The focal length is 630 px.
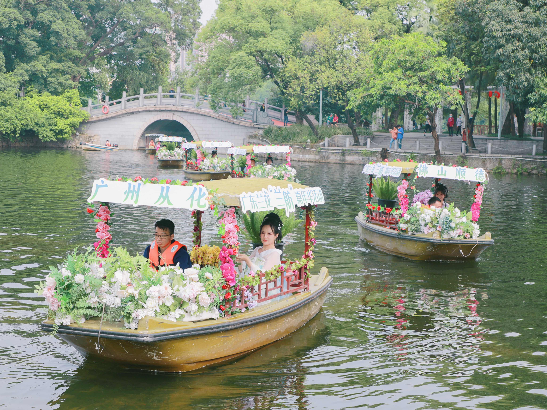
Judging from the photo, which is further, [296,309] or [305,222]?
[305,222]

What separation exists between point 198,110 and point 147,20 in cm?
932

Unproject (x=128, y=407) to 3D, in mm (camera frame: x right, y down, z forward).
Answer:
(-1475, 2069, 6491)

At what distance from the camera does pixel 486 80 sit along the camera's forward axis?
130 feet

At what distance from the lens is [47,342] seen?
8396 mm

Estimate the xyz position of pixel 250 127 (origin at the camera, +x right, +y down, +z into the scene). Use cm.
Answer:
(-183, -624, 5117)

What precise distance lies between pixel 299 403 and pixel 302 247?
823 centimetres

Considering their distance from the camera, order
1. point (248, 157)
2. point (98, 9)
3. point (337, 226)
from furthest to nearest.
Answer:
1. point (98, 9)
2. point (248, 157)
3. point (337, 226)

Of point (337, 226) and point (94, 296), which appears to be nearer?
point (94, 296)

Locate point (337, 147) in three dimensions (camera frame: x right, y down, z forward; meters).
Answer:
(4.24, -3.78, 41.74)

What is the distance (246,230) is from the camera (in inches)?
486

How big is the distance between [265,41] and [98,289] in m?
38.5

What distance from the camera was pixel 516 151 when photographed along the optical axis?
1425 inches

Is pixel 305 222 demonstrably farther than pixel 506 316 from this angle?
Yes

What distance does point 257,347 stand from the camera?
26.5 feet

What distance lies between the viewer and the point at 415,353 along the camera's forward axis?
8.17m

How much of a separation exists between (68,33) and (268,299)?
47647mm

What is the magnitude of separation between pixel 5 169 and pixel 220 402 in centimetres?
2667

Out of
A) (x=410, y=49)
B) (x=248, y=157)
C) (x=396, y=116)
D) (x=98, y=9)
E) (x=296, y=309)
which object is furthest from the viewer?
(x=98, y=9)

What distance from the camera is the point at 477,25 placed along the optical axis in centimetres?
3382

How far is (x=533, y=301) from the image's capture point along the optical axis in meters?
10.6

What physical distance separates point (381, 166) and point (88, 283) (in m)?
9.71

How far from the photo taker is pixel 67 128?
51305 millimetres
